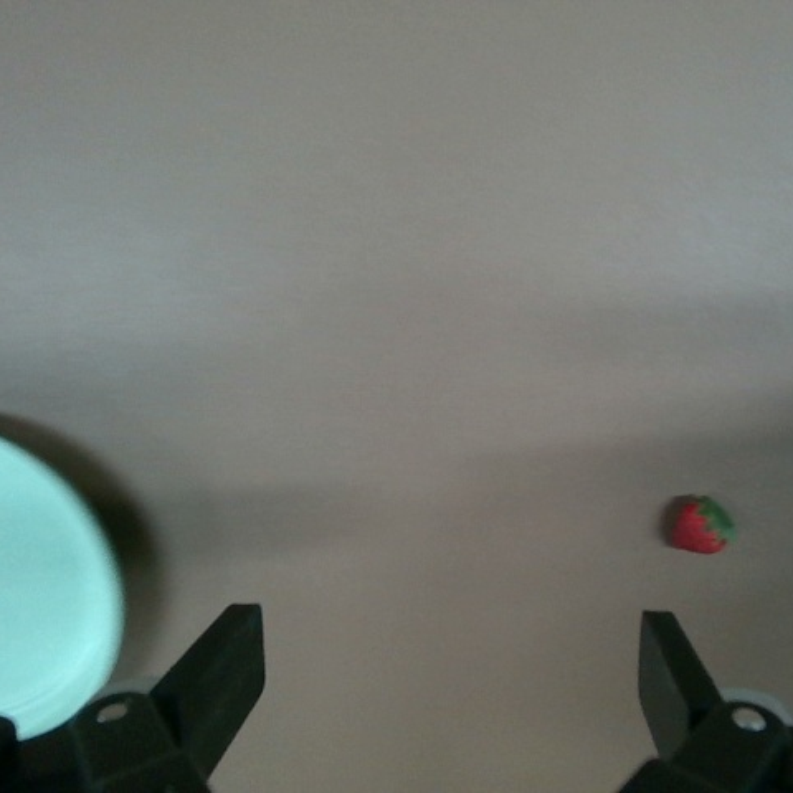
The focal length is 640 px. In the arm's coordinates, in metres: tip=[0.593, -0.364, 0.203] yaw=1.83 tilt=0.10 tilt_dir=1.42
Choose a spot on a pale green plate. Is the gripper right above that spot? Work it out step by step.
Pale green plate: at (25, 597)
Spot straight below the gripper: (440, 466)
Offset right in the picture ≈ -0.231 m
Offset up in the picture ≈ -0.064 m
Picture right, in the arm's axes = (cos(yaw), sin(yaw)) = (cos(1.83), sin(1.83)) = (-0.256, 0.967)
Picture up, in the arm's axes = (-sin(yaw), cos(yaw)) = (-0.967, -0.256)
Move = offset right × picture right + offset up × picture up = -0.231 × (-0.256, 0.967) + (-0.064) × (-0.967, -0.256) = (0.121, -0.207) m
New position = tip + move = (0.593, -0.364) + (0.121, -0.207) = (0.714, -0.571) m
Length of the move = √(0.121² + (-0.207)²) = 0.240 m
Lined up (within 0.02 m)? 0.240 ≥ 0.02, so no
